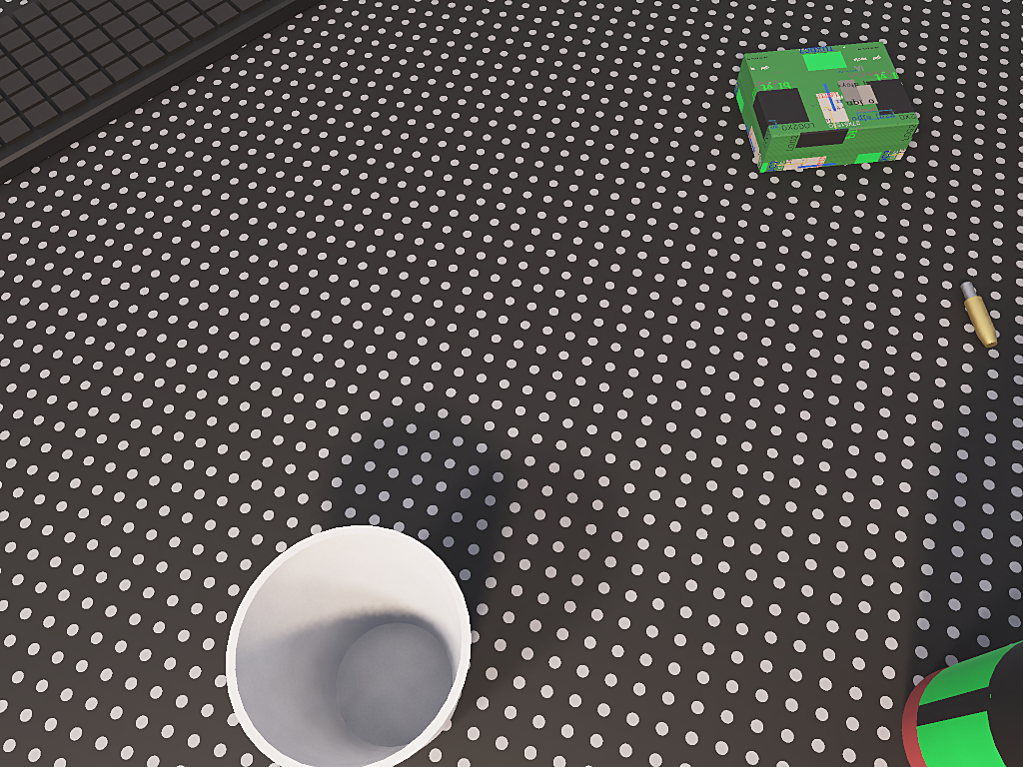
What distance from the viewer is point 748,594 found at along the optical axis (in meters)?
0.36

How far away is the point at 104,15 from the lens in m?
0.54

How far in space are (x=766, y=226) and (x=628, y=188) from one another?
0.08 m

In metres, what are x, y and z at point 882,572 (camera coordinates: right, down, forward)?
(0.168, 0.086, 0.361)

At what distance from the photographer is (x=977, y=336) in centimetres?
41.4

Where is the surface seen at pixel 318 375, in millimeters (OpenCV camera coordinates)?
(-102, -4, 419)

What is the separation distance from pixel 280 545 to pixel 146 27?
0.37 meters

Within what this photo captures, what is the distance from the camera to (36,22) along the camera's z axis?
1.756 ft

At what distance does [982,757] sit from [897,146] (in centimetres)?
33.4

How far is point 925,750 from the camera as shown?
30.9 centimetres

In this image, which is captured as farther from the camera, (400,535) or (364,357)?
(364,357)

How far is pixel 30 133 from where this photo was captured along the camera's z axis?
48.9cm

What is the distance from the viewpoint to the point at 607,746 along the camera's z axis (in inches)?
13.03

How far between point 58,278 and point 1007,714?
491 mm

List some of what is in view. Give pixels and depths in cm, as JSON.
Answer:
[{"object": "plug", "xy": [979, 316], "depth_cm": 41.3}, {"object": "cup", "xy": [349, 650], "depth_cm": 34.9}]

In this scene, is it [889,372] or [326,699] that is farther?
[889,372]

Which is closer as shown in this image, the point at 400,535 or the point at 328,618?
the point at 400,535

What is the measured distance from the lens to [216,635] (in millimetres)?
358
